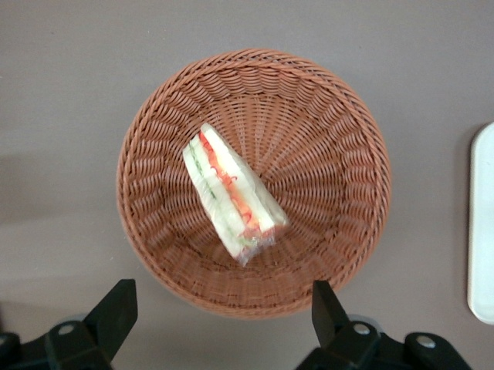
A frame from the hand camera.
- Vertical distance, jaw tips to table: 8.5 inches.
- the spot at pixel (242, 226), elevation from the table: 4.9 inches.
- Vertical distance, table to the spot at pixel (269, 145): 0.7 inches.
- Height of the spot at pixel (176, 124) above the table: 0.7 inches.
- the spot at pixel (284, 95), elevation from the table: 0.7 inches.
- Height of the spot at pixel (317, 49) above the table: 0.0 inches.
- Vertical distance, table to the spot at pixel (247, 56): 2.3 inches.
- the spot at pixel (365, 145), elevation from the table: 1.9 inches.
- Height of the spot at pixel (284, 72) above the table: 2.1 inches.
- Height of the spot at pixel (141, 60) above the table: 0.0 inches.
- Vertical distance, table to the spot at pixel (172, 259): 1.3 inches.
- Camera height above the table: 14.5 inches.
